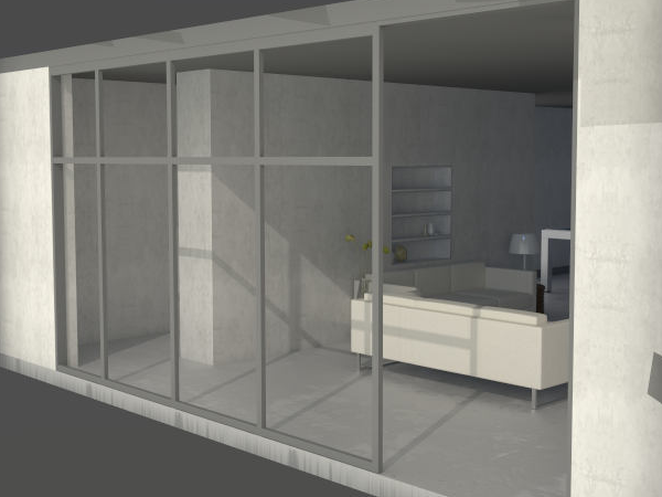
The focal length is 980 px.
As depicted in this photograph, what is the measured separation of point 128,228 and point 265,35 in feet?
13.5

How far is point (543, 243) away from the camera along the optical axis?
41.9ft

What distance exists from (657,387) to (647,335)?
22cm

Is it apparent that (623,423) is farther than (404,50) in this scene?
No

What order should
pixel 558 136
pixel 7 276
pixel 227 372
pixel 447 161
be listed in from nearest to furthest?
1. pixel 227 372
2. pixel 7 276
3. pixel 447 161
4. pixel 558 136

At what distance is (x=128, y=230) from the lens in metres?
9.59

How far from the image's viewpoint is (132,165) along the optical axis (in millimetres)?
9569

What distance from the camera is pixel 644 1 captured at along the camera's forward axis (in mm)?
4123

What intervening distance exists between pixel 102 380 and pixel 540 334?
3373 mm

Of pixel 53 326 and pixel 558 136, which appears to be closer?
pixel 53 326

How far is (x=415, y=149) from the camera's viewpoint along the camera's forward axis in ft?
32.6

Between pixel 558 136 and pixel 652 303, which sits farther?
pixel 558 136

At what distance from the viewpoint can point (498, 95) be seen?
35.5ft

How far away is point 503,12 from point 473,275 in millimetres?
5616

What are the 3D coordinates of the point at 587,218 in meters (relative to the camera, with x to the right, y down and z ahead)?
(1.16, -0.14, 4.40)

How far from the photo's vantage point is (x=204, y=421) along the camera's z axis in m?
6.67

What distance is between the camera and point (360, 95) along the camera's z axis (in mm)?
9351

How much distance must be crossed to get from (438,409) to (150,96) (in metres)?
4.58

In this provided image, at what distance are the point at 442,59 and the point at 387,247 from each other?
230 cm

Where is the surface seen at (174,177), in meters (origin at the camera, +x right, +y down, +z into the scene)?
(-1.08, -0.49, 6.80)

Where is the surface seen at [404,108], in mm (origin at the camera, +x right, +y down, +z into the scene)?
(736, -1400, 9787)

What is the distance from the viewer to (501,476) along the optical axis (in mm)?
5436

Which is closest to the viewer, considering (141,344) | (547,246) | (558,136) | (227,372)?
(227,372)
